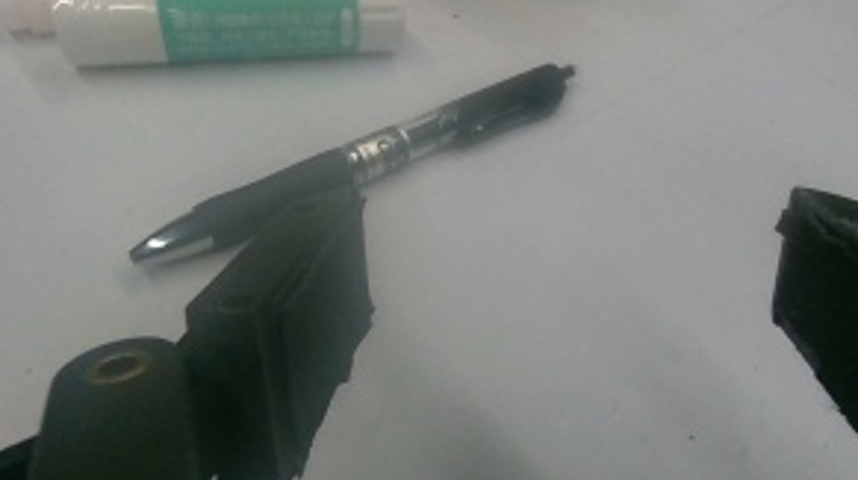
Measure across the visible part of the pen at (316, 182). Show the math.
Real span ≈ 13.6 cm
Edges: (131, 257), (563, 84)
Span in pixels = √((563 − 131)² + (257 − 84)²) = 465 px
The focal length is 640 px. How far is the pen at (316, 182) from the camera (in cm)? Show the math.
Depth = focal length × real span / span in pixels = 640 × 13.6 / 465 = 18.7 cm
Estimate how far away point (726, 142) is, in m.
0.228
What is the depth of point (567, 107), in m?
0.223
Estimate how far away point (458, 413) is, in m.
0.138
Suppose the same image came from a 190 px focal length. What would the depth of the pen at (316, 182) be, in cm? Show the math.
Depth = focal length × real span / span in pixels = 190 × 13.6 / 465 = 5.6 cm
